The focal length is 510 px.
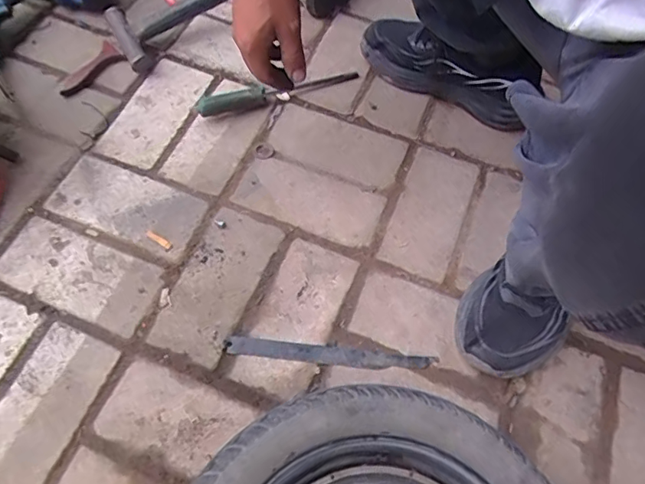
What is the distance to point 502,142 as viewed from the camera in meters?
0.710

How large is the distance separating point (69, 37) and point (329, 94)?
0.371m

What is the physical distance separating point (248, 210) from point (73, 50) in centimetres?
33.7

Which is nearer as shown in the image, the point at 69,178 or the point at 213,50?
the point at 69,178

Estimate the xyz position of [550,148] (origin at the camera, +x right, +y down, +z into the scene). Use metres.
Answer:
(0.115, -0.048, 0.257)

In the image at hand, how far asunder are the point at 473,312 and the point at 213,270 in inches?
11.70

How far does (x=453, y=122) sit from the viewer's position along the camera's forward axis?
2.376 feet

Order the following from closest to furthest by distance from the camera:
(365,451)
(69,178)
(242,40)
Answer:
(365,451), (242,40), (69,178)

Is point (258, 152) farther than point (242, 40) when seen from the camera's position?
Yes

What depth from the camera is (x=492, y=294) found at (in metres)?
0.546

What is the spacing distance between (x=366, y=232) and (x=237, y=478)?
1.073 ft

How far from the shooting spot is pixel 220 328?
0.564 meters

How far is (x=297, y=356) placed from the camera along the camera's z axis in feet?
1.818

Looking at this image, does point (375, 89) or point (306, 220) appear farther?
point (375, 89)

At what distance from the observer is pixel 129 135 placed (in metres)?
0.667

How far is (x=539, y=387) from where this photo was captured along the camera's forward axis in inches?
21.74

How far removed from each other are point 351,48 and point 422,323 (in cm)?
44.6

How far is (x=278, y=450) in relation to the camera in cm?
42.2

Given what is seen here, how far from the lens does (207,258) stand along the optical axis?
597 millimetres

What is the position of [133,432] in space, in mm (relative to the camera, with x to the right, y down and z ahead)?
(-189, 191, 509)

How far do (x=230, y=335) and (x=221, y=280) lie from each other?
6.6 centimetres

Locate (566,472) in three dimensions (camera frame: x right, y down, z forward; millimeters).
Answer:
(248, 235, 516)

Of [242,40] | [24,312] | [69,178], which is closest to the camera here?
[242,40]
